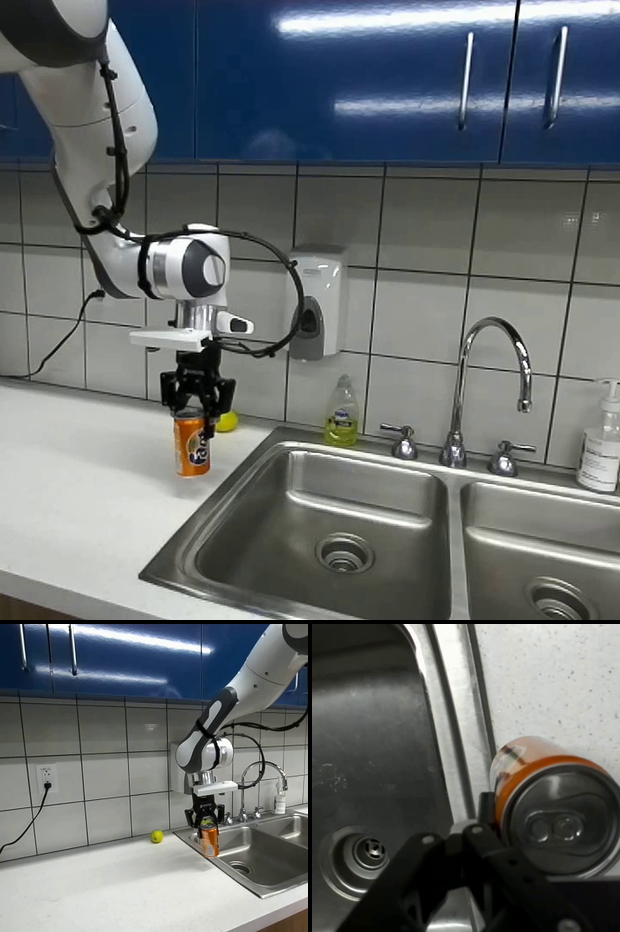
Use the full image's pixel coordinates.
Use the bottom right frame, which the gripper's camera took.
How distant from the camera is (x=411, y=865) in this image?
0.10 m

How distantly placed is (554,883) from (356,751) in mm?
369

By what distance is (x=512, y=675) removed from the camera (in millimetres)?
282

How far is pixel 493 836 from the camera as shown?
119 mm

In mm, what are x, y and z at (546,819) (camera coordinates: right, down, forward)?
(35, 18, 133)

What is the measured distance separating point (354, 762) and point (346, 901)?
0.20 metres

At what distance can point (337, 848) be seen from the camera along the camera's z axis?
44.8 centimetres

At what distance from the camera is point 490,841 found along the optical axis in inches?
4.54

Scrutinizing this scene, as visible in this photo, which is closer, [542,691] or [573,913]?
[573,913]

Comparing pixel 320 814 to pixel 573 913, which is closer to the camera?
pixel 573 913

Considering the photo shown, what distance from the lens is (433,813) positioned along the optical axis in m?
0.42

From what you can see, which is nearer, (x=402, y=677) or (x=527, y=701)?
(x=527, y=701)

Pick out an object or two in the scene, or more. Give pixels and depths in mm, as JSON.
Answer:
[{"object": "drain", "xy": [357, 858], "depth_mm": 455}]

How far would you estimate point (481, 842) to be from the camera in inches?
4.54

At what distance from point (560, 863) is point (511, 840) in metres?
0.02

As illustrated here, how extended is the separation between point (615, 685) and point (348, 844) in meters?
0.39

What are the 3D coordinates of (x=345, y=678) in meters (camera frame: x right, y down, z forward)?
(-0.143, -0.119, 0.387)

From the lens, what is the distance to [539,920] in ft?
0.23
